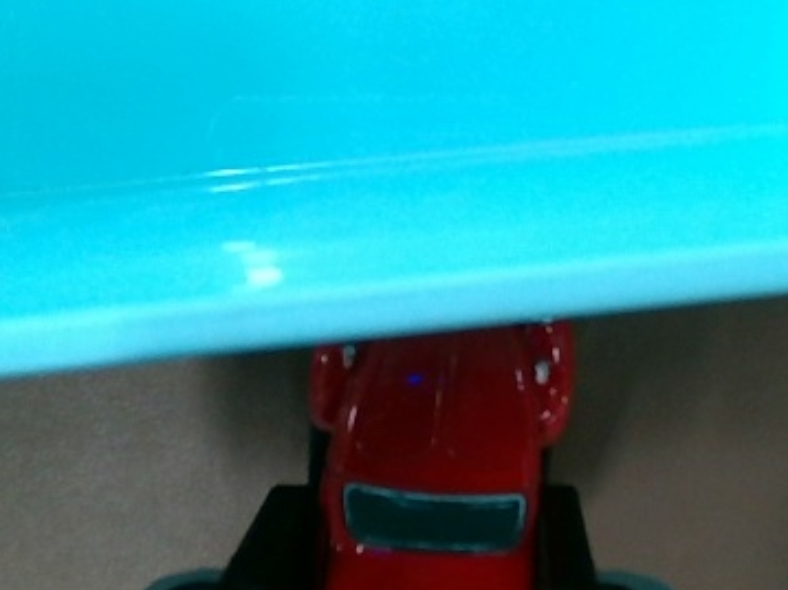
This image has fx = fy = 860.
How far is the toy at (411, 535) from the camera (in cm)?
13.8
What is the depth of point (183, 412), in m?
0.173
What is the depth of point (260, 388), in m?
0.175
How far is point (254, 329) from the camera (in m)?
0.093
